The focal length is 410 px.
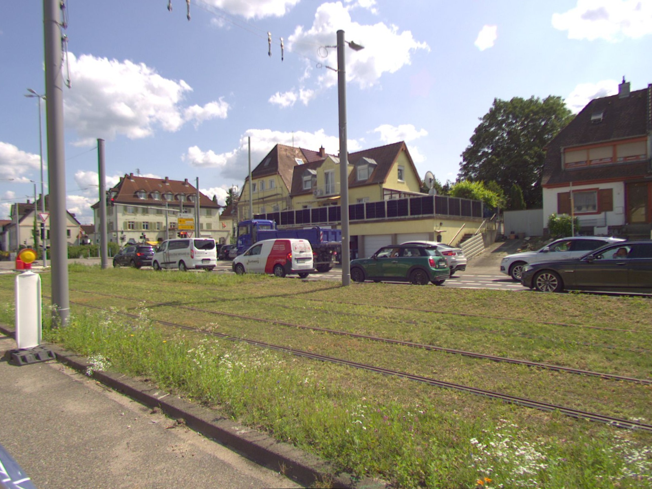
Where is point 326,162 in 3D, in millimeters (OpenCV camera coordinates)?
(19, -7401, 37899)

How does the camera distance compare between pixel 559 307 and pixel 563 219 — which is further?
pixel 563 219

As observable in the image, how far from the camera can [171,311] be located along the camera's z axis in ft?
34.4

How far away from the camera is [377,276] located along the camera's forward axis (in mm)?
14629

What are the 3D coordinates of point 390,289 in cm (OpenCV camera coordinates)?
(201, 137, 1282)

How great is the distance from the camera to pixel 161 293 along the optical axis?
1435cm

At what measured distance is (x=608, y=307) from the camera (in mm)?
8929

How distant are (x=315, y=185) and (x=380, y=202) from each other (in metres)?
8.41

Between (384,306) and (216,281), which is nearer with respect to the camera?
(384,306)

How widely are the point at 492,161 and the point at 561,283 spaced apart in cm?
3128

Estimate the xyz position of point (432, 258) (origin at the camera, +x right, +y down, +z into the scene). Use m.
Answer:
(3.54, 0.45, 13.66)

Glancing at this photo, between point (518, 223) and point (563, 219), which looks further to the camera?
point (518, 223)

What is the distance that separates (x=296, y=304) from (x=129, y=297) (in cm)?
643

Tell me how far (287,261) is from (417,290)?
701 centimetres

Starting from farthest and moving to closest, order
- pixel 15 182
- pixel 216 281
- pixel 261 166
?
pixel 261 166 > pixel 15 182 > pixel 216 281

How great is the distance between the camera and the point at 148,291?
51.4 ft

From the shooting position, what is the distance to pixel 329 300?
1183 centimetres

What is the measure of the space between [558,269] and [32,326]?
488 inches

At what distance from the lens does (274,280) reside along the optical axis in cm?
1686

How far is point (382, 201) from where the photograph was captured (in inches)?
1351

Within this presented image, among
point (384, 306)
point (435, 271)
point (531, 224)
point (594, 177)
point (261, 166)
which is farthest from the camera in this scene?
point (261, 166)

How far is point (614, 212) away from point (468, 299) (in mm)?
19888

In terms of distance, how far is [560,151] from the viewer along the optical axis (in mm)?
28101
